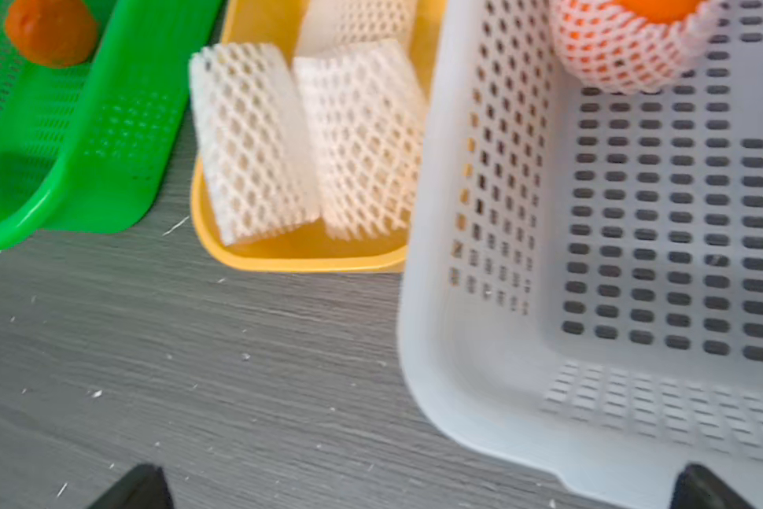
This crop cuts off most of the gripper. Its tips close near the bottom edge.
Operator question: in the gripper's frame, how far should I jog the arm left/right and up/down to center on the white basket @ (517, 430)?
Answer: right: 2.8 cm, down: 5.3 cm
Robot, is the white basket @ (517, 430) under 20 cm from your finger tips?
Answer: yes
